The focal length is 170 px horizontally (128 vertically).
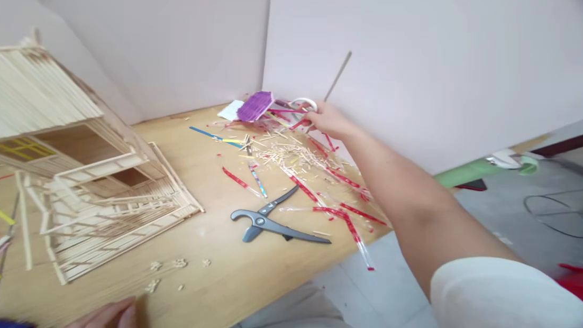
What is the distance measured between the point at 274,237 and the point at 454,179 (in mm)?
359

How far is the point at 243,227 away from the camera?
0.305 metres

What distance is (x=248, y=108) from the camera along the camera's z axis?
0.493 metres

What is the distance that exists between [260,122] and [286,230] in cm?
40.9

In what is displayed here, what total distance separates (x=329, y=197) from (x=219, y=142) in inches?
13.38

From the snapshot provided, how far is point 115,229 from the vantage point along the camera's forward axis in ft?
0.729

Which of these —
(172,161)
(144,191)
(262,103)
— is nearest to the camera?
(144,191)

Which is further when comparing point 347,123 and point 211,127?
point 211,127

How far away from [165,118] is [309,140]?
0.445 m

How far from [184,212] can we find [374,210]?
0.400 meters

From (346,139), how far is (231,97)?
0.473 metres

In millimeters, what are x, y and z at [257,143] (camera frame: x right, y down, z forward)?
(-98, -78, 461)

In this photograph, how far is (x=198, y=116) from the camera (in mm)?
495

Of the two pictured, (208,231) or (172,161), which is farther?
(172,161)

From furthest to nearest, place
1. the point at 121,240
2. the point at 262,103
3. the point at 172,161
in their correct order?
the point at 262,103, the point at 172,161, the point at 121,240

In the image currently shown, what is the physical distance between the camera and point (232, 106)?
546mm

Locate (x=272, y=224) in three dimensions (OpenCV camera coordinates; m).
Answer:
(-0.037, 0.154, 0.306)

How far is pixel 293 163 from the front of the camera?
436mm

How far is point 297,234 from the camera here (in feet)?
1.004

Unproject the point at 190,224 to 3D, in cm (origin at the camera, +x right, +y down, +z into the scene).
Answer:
(-19.6, 15.8, 28.8)

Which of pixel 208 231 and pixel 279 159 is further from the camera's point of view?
pixel 279 159

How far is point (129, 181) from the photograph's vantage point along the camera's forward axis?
12.39 inches

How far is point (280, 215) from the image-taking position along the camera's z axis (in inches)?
13.20
